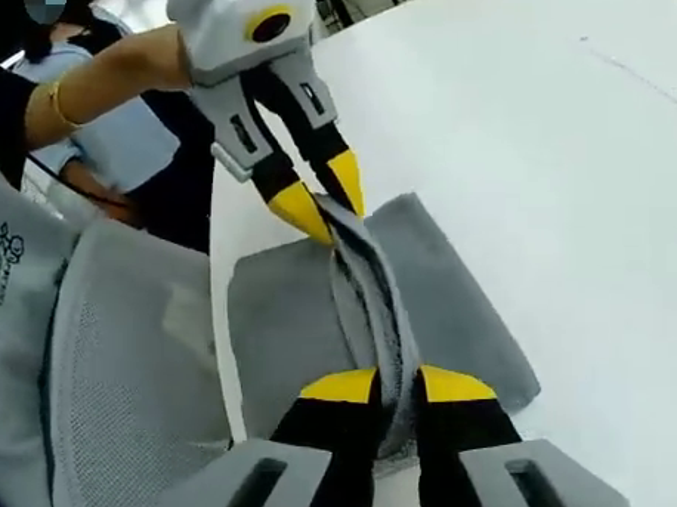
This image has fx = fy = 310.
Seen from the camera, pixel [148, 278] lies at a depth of 30.4 centimetres.
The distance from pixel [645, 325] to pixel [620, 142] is 17.5 centimetres.
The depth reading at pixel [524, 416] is 14.7 centimetres.
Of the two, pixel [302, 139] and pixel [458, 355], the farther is pixel [302, 139].
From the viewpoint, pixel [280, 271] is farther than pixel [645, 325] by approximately 12.4 centimetres.
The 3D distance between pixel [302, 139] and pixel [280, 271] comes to 10.3 centimetres.
